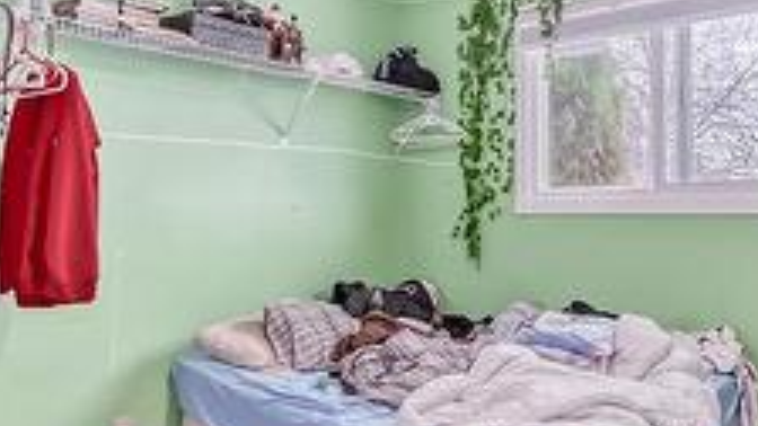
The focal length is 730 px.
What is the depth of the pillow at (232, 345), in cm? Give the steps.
Edges: (196, 342), (269, 342)
Physical span ~ 29.2 cm
Span in pixels = 269 - 196 = 73 px
Depth = focal length * physical span / span in pixels = 730 * 29.2 / 73 = 292.0 cm
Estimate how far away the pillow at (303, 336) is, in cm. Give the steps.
Edges: (261, 323), (357, 323)
Physical span ~ 38.7 cm
Span in pixels = 357 - 261 = 96 px
Depth = focal length * physical span / span in pixels = 730 * 38.7 / 96 = 294.3 cm
